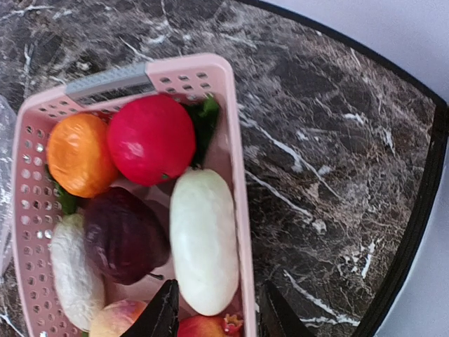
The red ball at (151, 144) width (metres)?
~0.071 metres
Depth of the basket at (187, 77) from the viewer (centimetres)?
~17.9 centimetres
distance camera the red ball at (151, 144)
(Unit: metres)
~0.173 metres
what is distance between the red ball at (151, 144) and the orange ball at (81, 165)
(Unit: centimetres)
~7.3 centimetres
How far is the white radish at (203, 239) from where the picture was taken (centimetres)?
~17.4 centimetres
